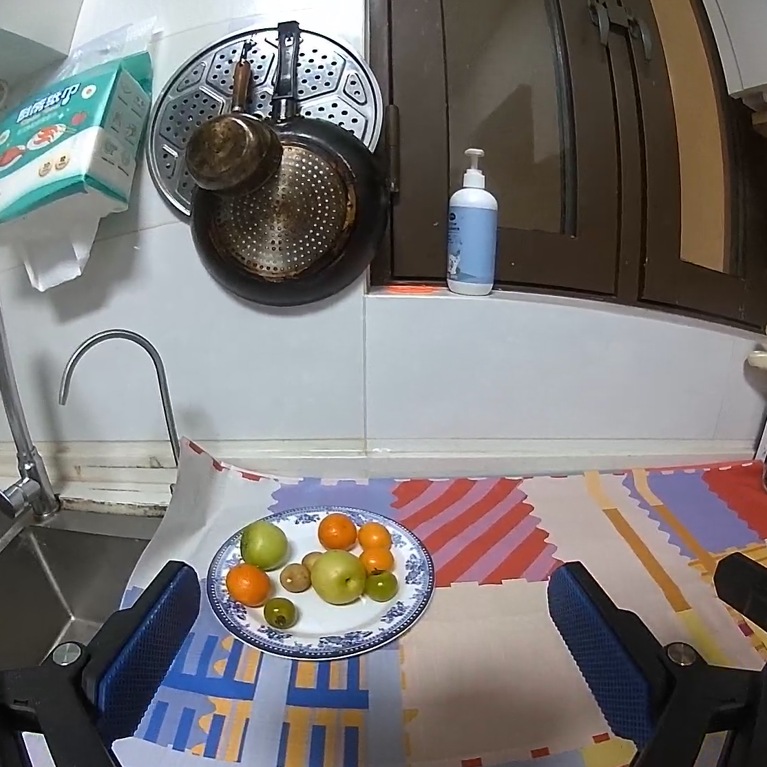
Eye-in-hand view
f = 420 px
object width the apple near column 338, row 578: 48 millimeters
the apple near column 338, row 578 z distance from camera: 349 millimeters
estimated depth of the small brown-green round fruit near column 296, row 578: 373 millimeters
